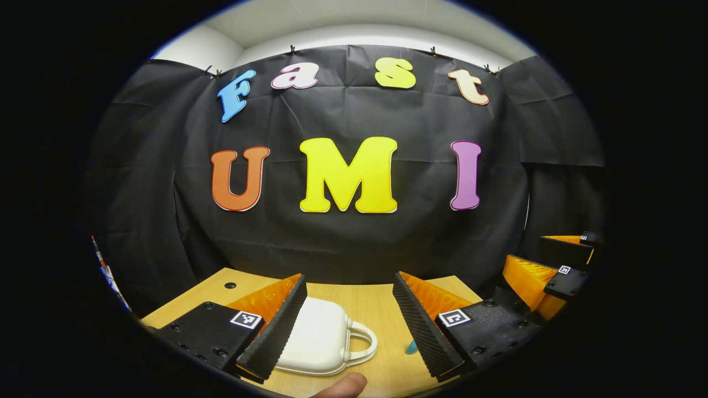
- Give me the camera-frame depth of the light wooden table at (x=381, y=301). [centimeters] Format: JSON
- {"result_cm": 49.3}
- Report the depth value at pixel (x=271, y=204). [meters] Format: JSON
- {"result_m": 0.577}
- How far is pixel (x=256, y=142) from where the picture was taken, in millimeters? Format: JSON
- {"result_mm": 562}
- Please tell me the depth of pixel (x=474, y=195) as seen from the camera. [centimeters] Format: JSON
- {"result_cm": 57.8}
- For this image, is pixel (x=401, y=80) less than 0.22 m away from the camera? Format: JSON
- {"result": false}
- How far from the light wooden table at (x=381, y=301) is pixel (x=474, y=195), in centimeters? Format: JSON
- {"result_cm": 56.6}
